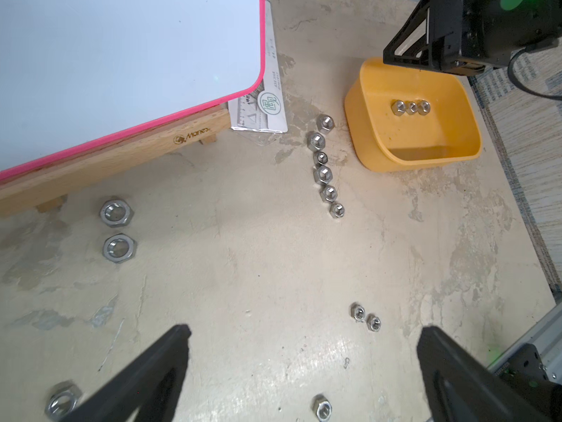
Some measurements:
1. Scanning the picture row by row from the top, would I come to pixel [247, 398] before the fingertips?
no
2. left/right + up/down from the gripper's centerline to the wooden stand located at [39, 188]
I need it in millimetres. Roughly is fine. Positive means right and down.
[-198, -17]
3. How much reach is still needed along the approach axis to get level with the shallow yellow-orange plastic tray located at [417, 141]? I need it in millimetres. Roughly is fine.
376
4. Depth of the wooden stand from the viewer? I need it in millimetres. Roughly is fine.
175
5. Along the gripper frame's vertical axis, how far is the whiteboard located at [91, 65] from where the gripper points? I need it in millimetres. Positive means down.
-92
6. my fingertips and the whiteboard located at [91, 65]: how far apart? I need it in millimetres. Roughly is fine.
219
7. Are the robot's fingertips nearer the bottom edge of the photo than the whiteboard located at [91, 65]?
yes
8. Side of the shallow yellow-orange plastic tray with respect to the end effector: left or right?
right
